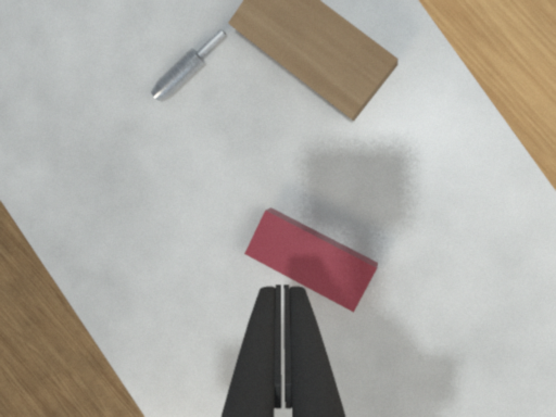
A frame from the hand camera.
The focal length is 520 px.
pointing line of jaws within 2 cm of the block @ (312, 258)
=> No.
Is the gripper pointing at the plug tightly enough, meaning within 3 cm?
=> No.
Operator question: how far should I jog the arm left/right and up/down to center on the block @ (318, 49)? Answer in a sentence.
=> Move the gripper 1.7 cm right and 5.5 cm up.
how much sideways and how much vertical for the gripper to target the spot at pixel (400, 113)
Reply in plain English.
=> Needs 5.8 cm right and 2.5 cm up to point at the spot at pixel (400, 113).
fingertips to the block @ (312, 258), forward component along the tool axis only? Tell me briefly.
=> 8.2 cm along the approach axis.
